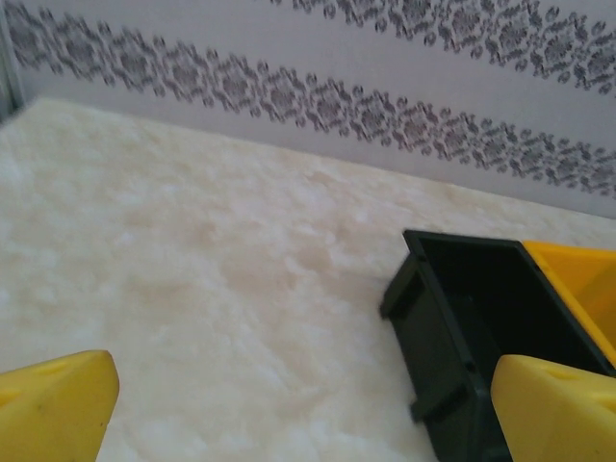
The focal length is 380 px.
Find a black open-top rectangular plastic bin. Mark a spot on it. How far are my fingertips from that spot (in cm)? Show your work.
Where the fingertips would meet: at (304, 372), depth ≈ 9.4 cm
Black open-top rectangular plastic bin: at (469, 300), depth ≈ 37.8 cm
Ahead = object depth - fingertip depth = 37.8 - 9.4 = 28.4 cm
Right of the fingertips ≈ 16.7 cm
Down from the fingertips ≈ 3.2 cm
Total distance = √(ahead² + right² + down²) = √(28.4² + 16.7² + 3.2²) = 33.1 cm
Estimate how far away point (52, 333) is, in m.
0.264
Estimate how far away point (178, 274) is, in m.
0.327
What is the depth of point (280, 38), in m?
0.427
